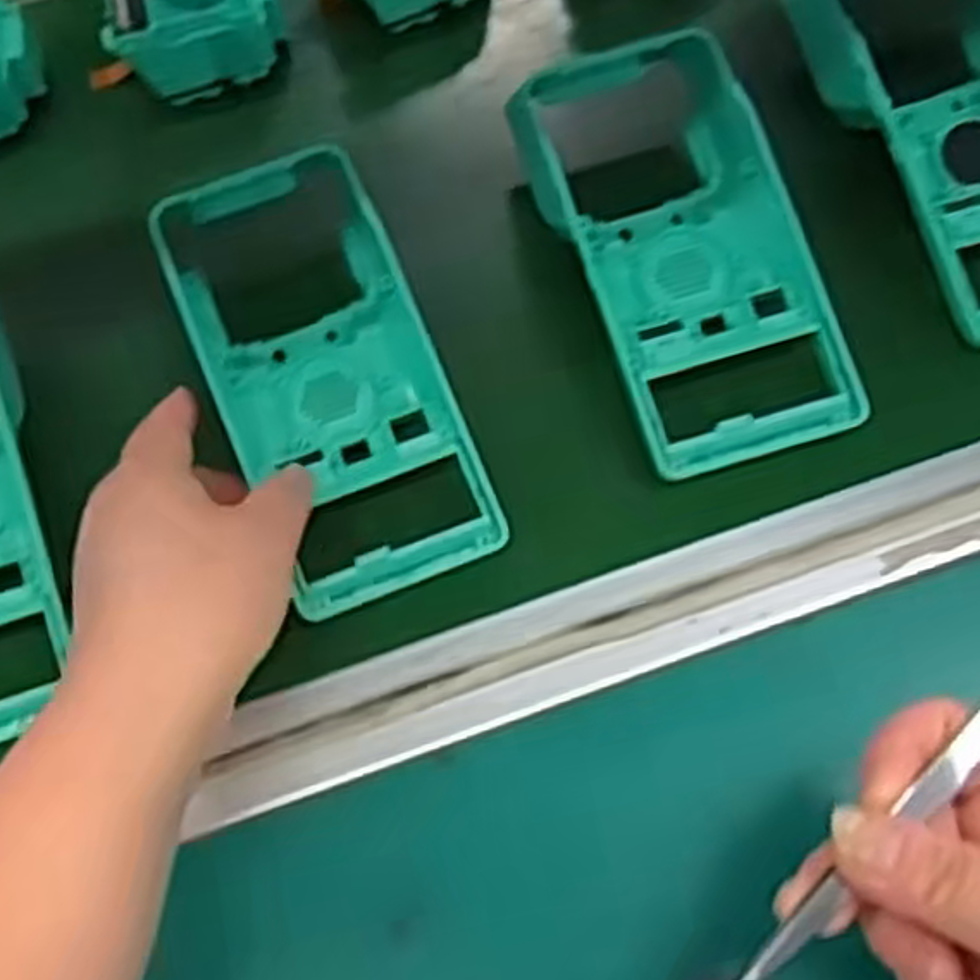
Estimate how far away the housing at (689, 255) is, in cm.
44.9
